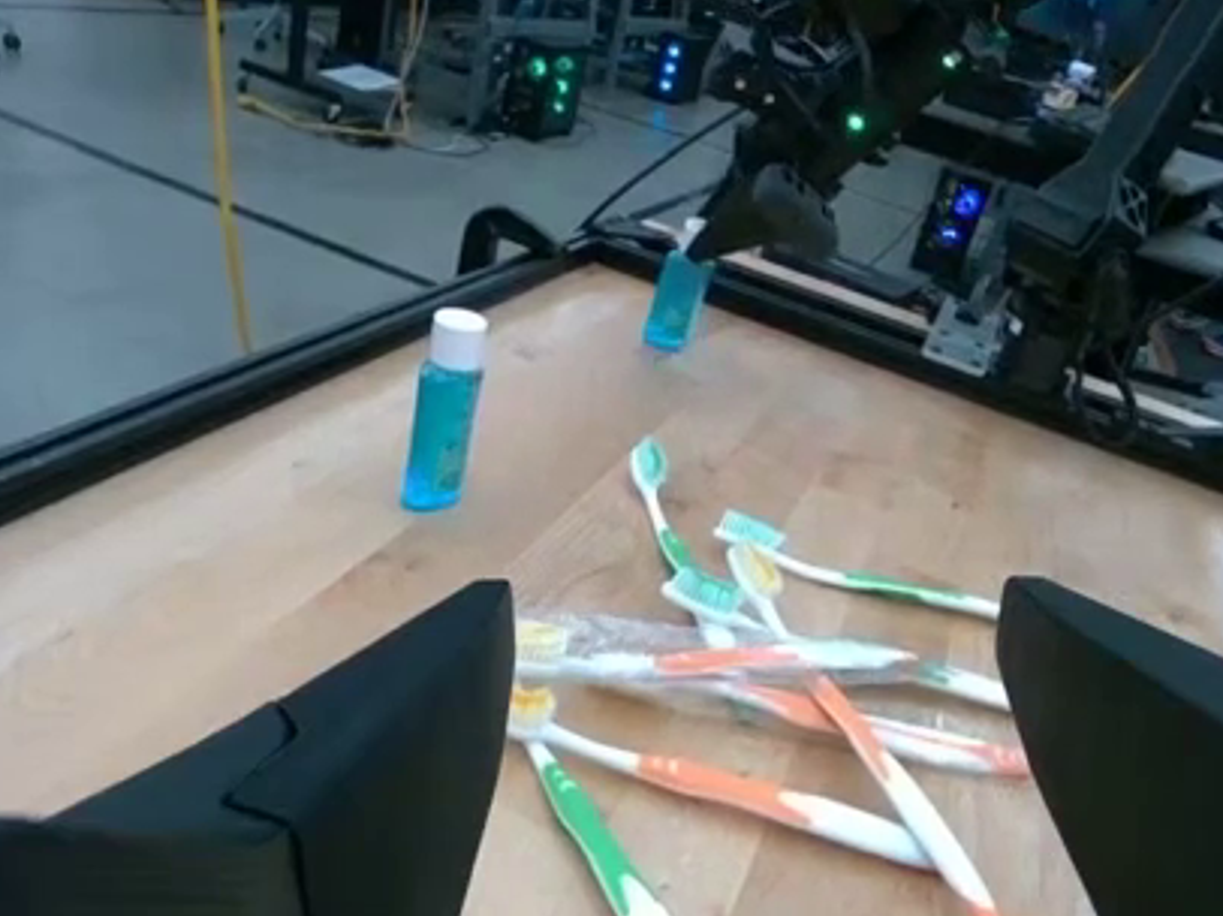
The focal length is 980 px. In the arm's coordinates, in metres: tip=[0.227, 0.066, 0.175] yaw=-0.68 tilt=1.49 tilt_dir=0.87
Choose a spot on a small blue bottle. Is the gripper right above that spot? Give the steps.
Small blue bottle: pixel (456, 357)
Going straight down, the gripper lands: below the image
Gap right in the image ≈ -0.079 m
Gap up in the image ≈ 0.299 m
Image right, in the arm's axes = (cos(yaw), sin(yaw)) = (cos(-0.68), sin(-0.68)) = (0.778, -0.629)
Image up, in the arm's axes = (-sin(yaw), cos(yaw)) = (0.629, 0.778)
Move = gap right × image right + gap up × image up = -0.079 × (0.778, -0.629) + 0.299 × (0.629, 0.778) = (0.127, 0.282) m
Target = tip + move = (0.227, 0.066) + (0.127, 0.282) = (0.354, 0.348) m
Distance to move = √(0.127² + 0.282²) = 0.309 m
Lined up (within 0.02 m)? 0.309 ≥ 0.02, so no
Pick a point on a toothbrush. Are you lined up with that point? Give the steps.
Toothbrush: pixel (811, 812)
Going straight down, the gripper lands: below the image
Gap right in the image ≈ 0.082 m
Gap up in the image ≈ 0.155 m
Image right, in the arm's axes = (cos(yaw), sin(yaw)) = (cos(-0.68), sin(-0.68)) = (0.778, -0.629)
Image up, in the arm's axes = (-sin(yaw), cos(yaw)) = (0.629, 0.778)
Move = gap right × image right + gap up × image up = 0.082 × (0.778, -0.629) + 0.155 × (0.629, 0.778) = (0.161, 0.069) m
Target = tip + move = (0.227, 0.066) + (0.161, 0.069) = (0.388, 0.135) m
Distance to move = √(0.161² + 0.069²) = 0.175 m
Lined up (within 0.02 m)? 0.175 ≥ 0.02, so no
